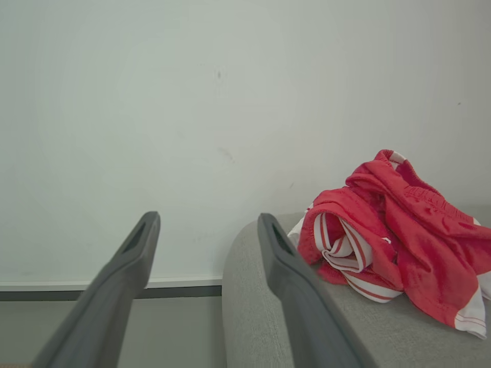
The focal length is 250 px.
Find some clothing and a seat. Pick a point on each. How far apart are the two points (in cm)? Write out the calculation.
Clothing: pixel (396, 246), depth ≈ 26.0 cm
Seat: pixel (396, 337), depth ≈ 23.6 cm
Difference in the image plane ≈ 8.7 cm
Depth difference = 26.0 - 23.6 = 2.4 cm
Total distance = √(difference in the image plane² + depth difference²) = √(8.7² + 2.4²) = 9.0 cm
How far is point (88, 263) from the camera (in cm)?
69.0
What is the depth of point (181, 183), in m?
0.598
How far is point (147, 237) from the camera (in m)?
0.092
